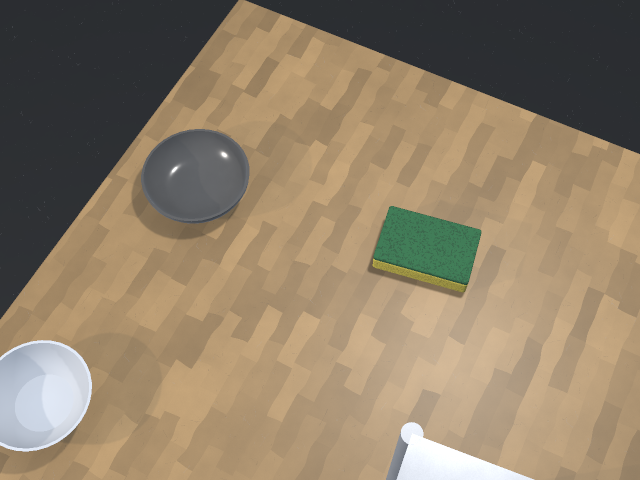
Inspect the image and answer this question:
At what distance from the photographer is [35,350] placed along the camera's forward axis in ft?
2.877

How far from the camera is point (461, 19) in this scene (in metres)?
2.270

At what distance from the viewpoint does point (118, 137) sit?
6.887 feet

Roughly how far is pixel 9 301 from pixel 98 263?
3.449ft

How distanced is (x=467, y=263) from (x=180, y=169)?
372 mm

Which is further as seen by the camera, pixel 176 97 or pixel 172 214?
pixel 176 97

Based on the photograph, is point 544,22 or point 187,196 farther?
point 544,22

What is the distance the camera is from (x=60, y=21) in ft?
7.494

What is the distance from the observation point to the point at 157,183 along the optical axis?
988 mm

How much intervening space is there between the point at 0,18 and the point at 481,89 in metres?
1.365

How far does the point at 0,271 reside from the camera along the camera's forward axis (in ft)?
6.317

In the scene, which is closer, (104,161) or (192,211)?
(192,211)

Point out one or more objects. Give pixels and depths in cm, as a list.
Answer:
- bowl (41, 394): 87.7 cm

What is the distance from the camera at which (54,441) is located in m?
0.822

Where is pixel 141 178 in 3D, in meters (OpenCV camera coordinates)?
(-0.214, -0.074, 0.965)

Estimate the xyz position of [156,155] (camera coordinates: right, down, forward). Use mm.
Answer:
(-201, -104, 990)

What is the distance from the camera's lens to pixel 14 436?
0.845 metres

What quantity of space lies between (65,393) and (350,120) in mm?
481
